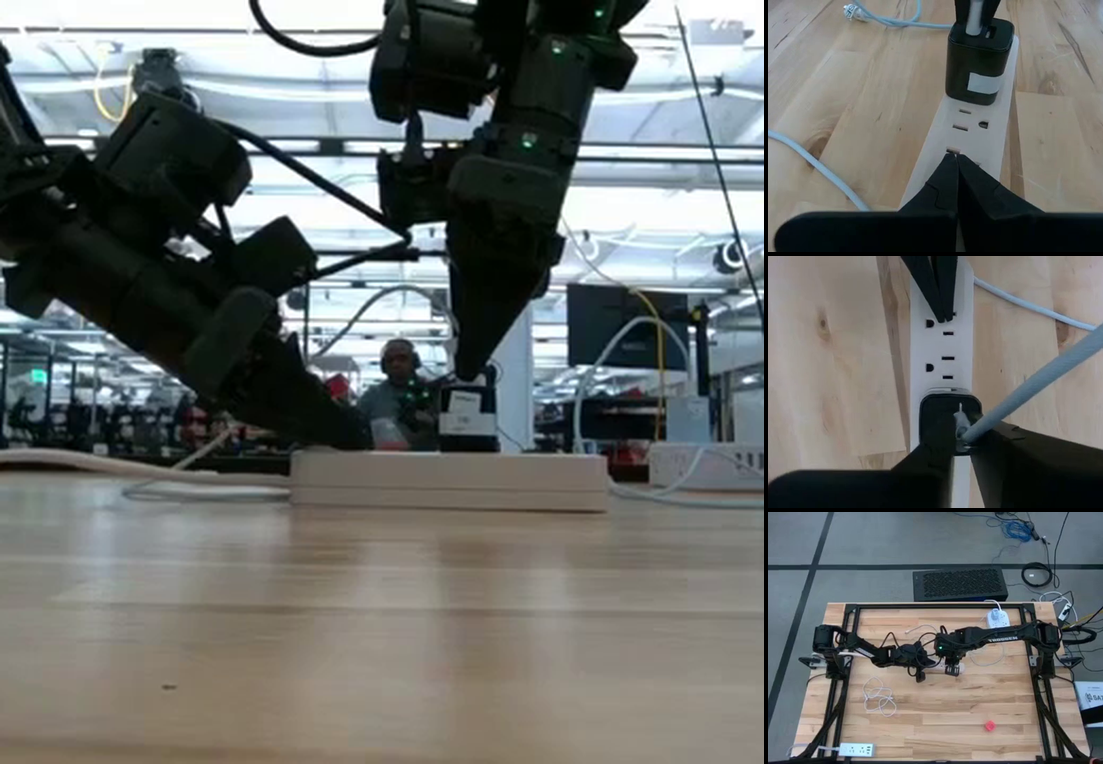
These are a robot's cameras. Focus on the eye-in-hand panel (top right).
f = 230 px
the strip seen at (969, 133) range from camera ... 5.9in
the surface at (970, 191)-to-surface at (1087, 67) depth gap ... 5.9in
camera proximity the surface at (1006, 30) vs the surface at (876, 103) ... The surface at (1006, 30)
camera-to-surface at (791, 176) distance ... 6.3in
